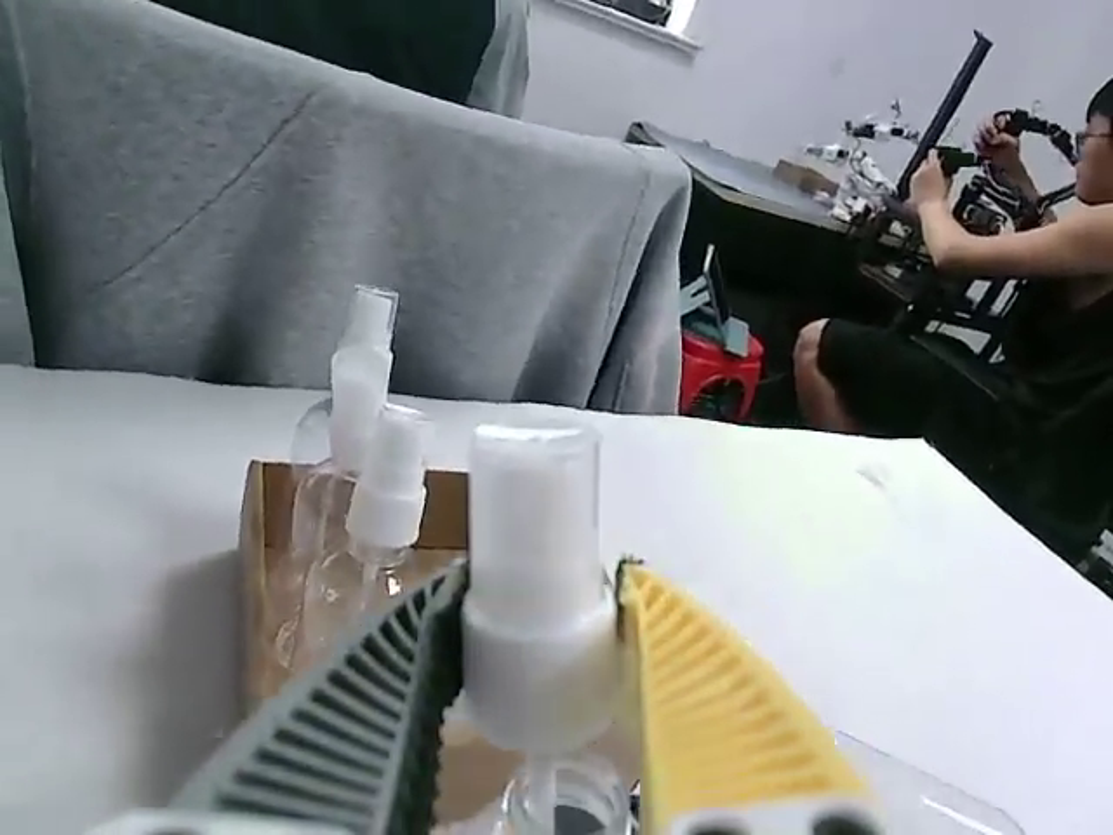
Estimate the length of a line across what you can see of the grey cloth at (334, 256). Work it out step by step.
Actual size: about 19.6 cm
Edge pixels: (325, 387), (348, 72)
Size in pixels = sqrt((348 - 325)^2 + (387 - 72)^2) = 316 px
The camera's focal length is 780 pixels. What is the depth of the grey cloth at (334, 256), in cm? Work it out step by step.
Distance from the camera = focal length * actual size / size in pixels = 780 * 19.6 / 316 = 48.4 cm
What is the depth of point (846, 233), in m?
2.060
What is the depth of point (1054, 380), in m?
1.406
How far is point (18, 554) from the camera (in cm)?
34.2
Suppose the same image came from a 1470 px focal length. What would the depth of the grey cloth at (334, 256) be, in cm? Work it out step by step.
Distance from the camera = focal length * actual size / size in pixels = 1470 * 19.6 / 316 = 91.2 cm
